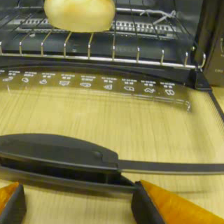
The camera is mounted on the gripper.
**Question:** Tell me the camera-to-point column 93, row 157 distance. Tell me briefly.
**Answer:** I'd estimate 5.0 in.

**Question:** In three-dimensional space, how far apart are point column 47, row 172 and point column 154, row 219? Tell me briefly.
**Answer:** About 2.9 in.

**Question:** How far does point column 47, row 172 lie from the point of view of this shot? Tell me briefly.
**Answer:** 5.4 in.

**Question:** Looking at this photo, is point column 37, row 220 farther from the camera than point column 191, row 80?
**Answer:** no

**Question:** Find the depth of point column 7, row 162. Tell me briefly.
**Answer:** Roughly 5.4 in.

